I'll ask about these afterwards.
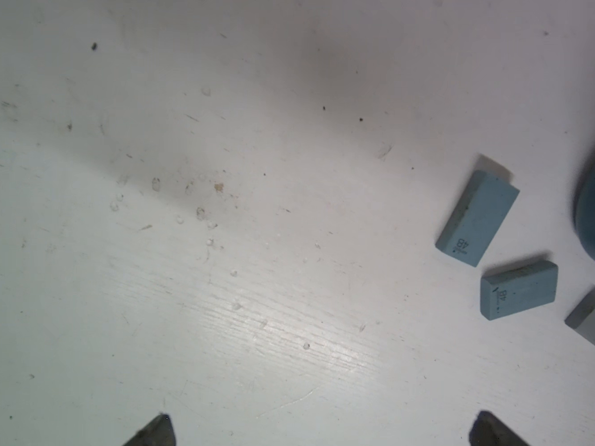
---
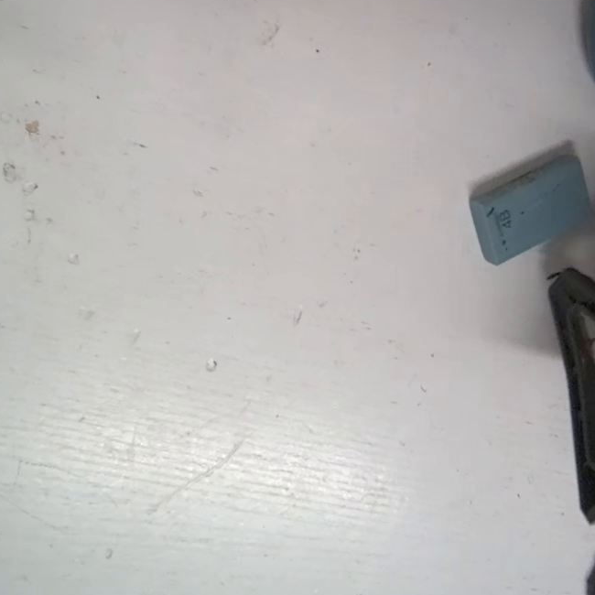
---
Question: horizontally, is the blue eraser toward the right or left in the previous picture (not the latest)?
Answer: right

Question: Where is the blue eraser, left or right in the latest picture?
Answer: right

